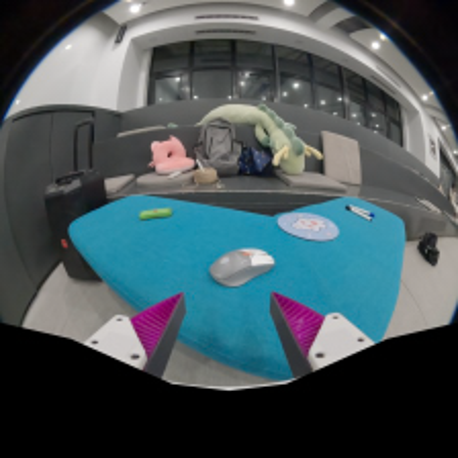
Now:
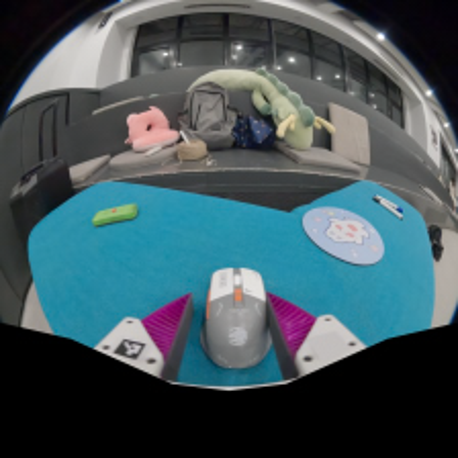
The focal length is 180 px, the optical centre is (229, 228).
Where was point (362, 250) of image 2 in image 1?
[317, 234]
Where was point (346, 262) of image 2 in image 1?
[300, 238]
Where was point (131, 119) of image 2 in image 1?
[155, 146]
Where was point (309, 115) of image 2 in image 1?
[299, 145]
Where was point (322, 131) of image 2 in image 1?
[313, 158]
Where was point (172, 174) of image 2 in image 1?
[191, 193]
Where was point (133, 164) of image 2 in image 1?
[159, 184]
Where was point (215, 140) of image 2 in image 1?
[224, 168]
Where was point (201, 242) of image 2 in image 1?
[213, 227]
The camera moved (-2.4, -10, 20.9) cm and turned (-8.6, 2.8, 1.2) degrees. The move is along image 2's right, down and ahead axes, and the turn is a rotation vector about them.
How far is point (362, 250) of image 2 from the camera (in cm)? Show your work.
In image 1: (317, 234)
Lens distortion: too large to triangulate
Estimated depth ≈ 26.3 cm
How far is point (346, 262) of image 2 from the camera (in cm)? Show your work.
In image 1: (300, 238)
Lens distortion: too large to triangulate
Estimated depth ≈ 24.7 cm
